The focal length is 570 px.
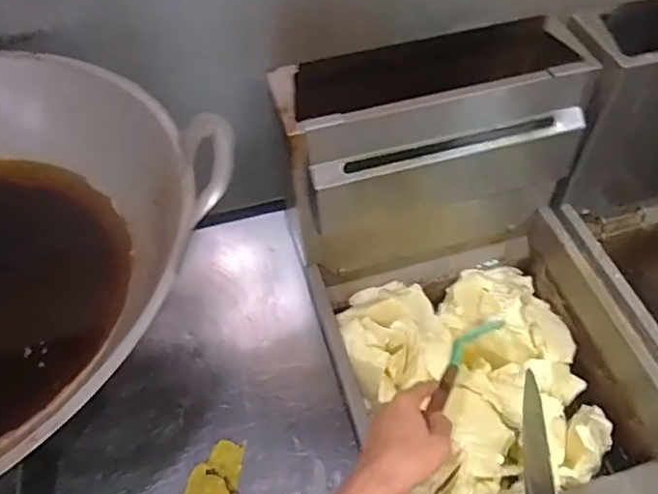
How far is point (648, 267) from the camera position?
1.022 metres

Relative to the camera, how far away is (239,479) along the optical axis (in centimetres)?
68.9

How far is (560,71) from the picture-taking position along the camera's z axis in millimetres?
692

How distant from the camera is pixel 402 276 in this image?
0.948m

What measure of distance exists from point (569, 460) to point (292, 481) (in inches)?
15.72

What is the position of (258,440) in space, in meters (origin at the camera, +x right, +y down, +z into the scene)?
(-0.088, 0.245, 0.719)

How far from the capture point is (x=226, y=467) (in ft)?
2.280

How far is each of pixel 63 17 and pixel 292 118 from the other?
0.459 m

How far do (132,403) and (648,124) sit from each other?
1033 millimetres

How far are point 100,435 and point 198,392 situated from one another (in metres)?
0.131

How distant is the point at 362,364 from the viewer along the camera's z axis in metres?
0.767

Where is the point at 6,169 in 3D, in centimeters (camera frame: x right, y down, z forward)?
(-46.0, -10.9, 83.3)

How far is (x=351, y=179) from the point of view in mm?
698

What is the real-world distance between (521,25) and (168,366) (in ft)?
2.148

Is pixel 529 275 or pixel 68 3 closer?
pixel 68 3

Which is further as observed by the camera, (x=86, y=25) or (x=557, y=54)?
(x=86, y=25)

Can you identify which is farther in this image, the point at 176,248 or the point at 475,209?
the point at 475,209

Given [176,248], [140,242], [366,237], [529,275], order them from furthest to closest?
[529,275]
[366,237]
[140,242]
[176,248]

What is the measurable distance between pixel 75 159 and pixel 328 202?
0.342 meters

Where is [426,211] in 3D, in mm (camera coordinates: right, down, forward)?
(142, -51, 819)

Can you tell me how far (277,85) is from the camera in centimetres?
69.5

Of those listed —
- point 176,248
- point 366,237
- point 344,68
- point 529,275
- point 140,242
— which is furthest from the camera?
point 529,275

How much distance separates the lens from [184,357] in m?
0.807
